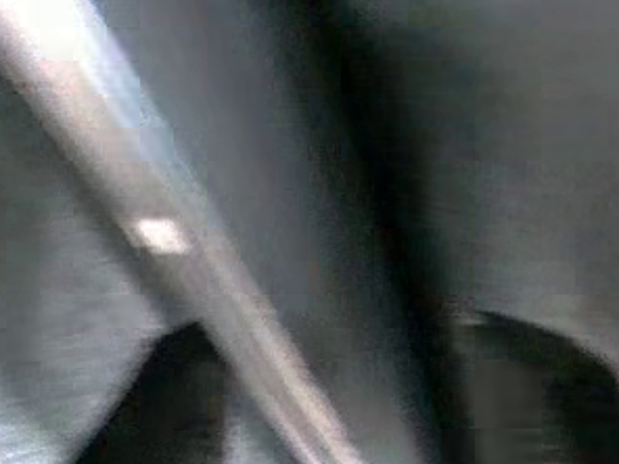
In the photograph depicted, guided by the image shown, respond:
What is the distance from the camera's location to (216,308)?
0.079 metres

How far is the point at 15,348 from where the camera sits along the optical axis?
0.308 feet

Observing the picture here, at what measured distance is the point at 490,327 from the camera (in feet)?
0.285

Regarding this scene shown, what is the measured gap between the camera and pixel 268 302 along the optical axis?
8.0 centimetres
